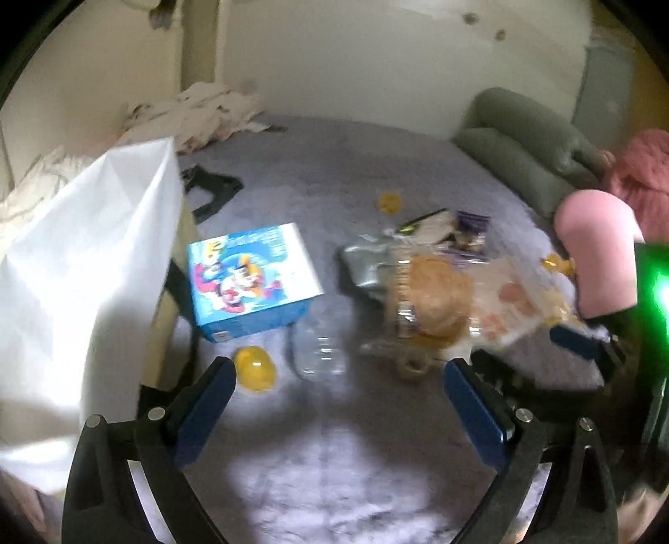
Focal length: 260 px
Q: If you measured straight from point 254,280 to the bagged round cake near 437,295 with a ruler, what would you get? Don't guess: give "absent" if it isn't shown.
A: about 15.2 centimetres
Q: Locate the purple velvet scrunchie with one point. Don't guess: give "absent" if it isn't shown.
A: absent
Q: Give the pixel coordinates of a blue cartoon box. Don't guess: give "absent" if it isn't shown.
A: 251,285
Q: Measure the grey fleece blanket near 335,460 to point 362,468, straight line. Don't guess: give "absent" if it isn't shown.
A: about 2.3 centimetres
